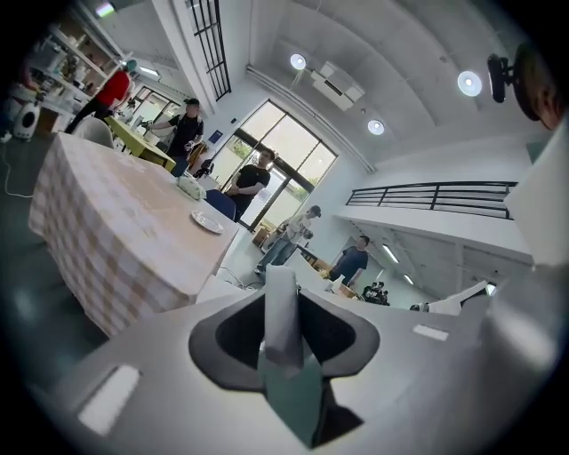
Question: What's the range from the camera to the surface at [286, 196] in metres?
Answer: 4.59 m

Question: Which of the surface at [316, 171] and the surface at [260, 234] is at the greater distance from the camera?
Answer: The surface at [316, 171]

Question: From the camera, how far is the surface at [299, 124] in metres?
Answer: 4.26 m

